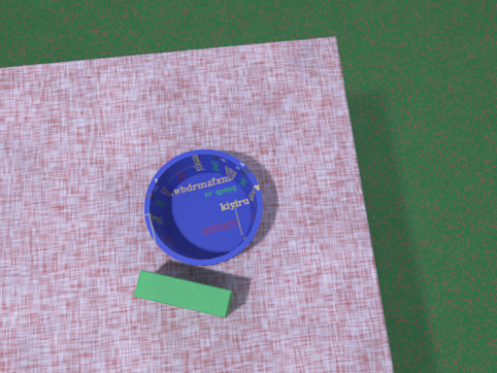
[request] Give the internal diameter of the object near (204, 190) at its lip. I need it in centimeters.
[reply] 9.2
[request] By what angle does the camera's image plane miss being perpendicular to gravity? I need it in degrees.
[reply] 14
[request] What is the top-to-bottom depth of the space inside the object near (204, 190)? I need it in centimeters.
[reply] 4.4
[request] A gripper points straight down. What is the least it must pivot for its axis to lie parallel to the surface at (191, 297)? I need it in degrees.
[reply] 90
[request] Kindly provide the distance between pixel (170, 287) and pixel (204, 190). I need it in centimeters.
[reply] 10.4
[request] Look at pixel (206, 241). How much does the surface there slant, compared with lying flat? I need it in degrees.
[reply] 0
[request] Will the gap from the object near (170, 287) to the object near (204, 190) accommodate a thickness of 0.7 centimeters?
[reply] yes
